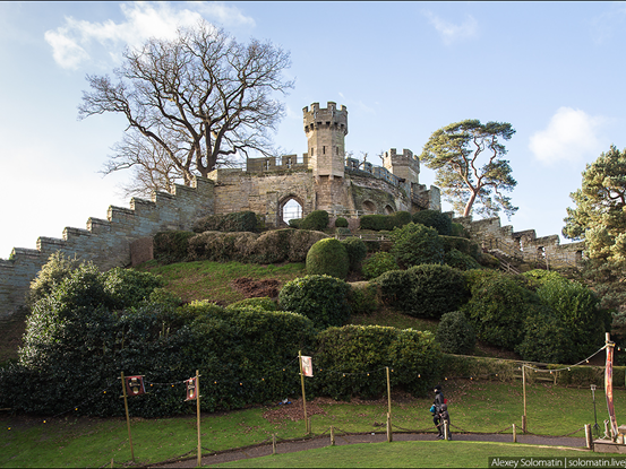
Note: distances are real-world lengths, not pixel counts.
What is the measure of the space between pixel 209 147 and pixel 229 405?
2327cm

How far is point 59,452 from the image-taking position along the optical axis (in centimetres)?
1291

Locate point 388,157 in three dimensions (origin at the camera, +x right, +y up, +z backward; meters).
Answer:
(6.33, 6.42, -43.86)

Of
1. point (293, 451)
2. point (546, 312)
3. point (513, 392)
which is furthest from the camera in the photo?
point (546, 312)

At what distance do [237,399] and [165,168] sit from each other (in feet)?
86.9

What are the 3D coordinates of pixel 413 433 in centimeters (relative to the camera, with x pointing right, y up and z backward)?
(263, -519, -1370)

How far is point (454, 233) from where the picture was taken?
105ft

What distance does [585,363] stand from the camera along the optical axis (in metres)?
20.0

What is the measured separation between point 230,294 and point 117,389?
8.38 metres

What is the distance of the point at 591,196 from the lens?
23.8 metres

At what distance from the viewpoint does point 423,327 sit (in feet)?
71.0

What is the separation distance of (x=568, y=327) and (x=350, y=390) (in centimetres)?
953

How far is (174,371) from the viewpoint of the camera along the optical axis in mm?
15200

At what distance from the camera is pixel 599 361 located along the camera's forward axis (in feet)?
67.5

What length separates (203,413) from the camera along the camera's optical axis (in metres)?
15.2

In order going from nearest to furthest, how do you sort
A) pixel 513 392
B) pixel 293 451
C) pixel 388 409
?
pixel 293 451, pixel 388 409, pixel 513 392

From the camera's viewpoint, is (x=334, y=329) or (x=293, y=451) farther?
(x=334, y=329)

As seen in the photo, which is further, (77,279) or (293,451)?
(77,279)

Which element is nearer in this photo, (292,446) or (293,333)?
(292,446)

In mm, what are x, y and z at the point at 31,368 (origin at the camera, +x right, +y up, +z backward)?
(-8086, -3865, -15284)

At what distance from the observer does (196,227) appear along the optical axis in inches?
1219

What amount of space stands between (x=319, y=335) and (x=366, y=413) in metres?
3.00

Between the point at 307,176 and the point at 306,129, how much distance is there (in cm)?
333
